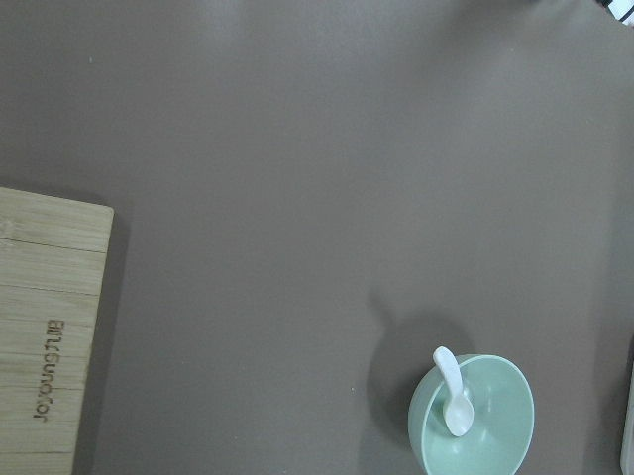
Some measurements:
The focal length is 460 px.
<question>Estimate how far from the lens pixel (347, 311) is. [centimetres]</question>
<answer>~42.7 cm</answer>
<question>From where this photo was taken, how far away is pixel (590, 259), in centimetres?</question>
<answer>~56.3 cm</answer>
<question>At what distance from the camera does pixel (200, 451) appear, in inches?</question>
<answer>~14.7 in</answer>
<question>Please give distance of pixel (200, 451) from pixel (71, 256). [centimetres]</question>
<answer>~18.5 cm</answer>
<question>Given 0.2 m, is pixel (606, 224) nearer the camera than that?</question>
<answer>no</answer>
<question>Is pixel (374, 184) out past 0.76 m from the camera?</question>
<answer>no</answer>
